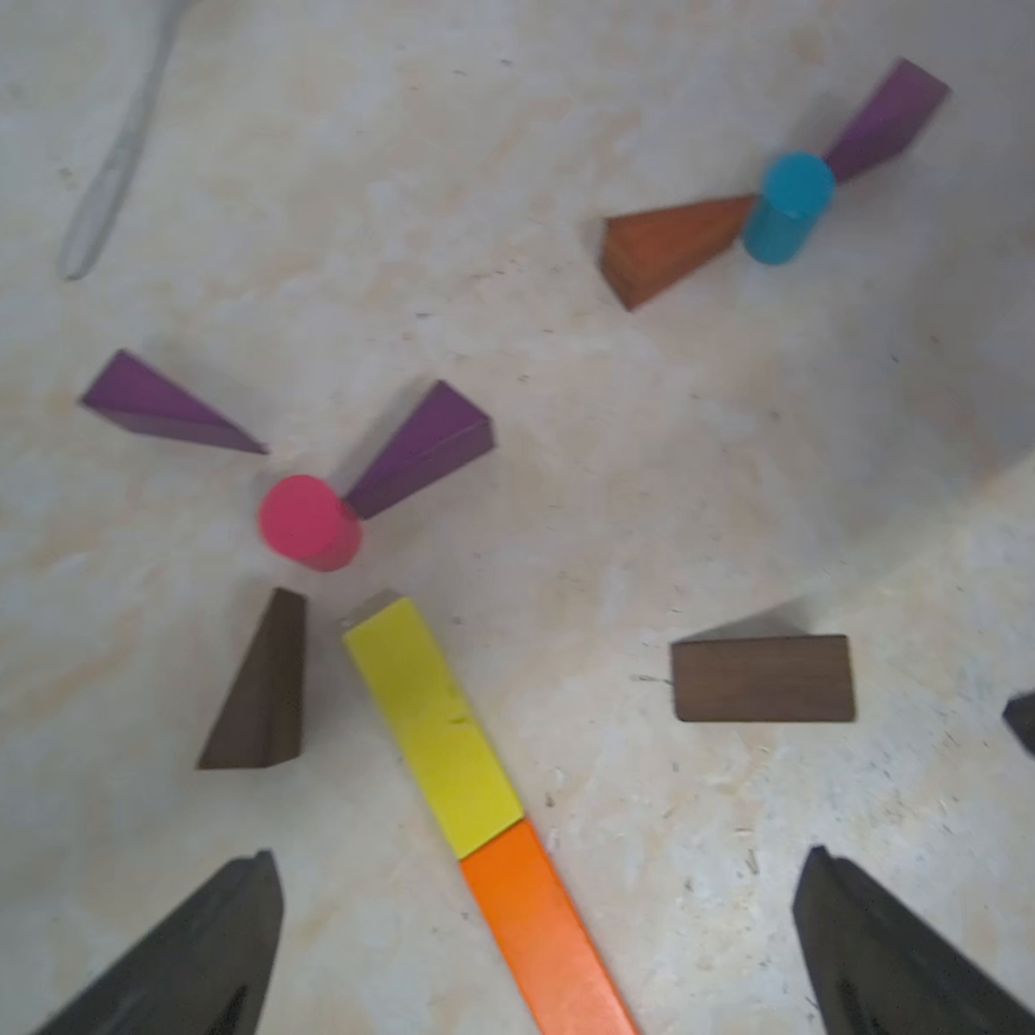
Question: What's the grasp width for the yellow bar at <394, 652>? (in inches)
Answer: around 1.1 in

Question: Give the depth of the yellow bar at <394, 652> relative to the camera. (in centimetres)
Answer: around 21.8 cm

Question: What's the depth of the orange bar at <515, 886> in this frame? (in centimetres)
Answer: around 20.5 cm

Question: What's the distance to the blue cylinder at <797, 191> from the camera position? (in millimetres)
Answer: around 232 mm

